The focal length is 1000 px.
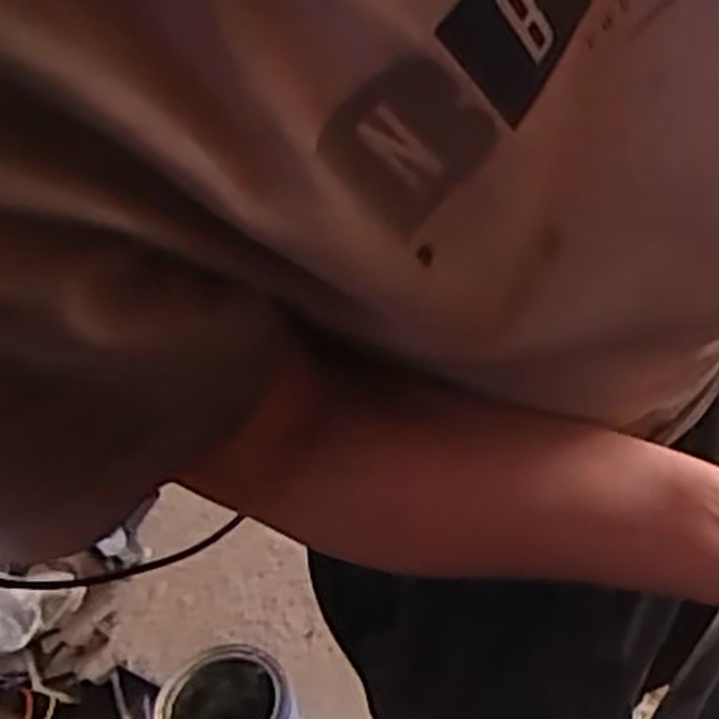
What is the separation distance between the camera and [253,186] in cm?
25.1

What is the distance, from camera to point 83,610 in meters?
1.434

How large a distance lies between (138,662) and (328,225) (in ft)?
4.139

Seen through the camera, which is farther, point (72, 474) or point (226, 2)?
point (72, 474)

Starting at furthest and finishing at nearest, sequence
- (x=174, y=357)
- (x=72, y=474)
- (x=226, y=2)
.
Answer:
(x=72, y=474) > (x=174, y=357) > (x=226, y=2)

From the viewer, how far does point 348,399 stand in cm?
38.0

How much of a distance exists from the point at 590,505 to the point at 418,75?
216mm

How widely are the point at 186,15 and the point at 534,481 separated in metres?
0.240

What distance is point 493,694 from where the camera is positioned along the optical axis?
0.513 metres

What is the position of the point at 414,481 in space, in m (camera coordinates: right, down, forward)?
(0.021, 0.047, 0.386)

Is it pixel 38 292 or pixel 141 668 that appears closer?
pixel 38 292

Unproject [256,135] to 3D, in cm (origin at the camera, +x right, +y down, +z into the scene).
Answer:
(-2.3, -5.2, 24.6)

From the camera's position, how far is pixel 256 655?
1.235 m

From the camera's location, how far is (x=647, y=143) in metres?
0.327

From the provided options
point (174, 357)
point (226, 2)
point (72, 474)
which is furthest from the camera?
point (72, 474)

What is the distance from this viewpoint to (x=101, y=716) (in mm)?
1346

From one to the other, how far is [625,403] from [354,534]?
5.53 inches

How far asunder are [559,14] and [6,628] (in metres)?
1.302

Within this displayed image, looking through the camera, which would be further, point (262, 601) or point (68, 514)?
point (262, 601)

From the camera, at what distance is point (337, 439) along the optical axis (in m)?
0.375

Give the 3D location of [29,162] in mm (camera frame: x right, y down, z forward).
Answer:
(-67, -40, 223)

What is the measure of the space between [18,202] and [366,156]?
87mm

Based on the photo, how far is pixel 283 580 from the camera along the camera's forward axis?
1457 mm
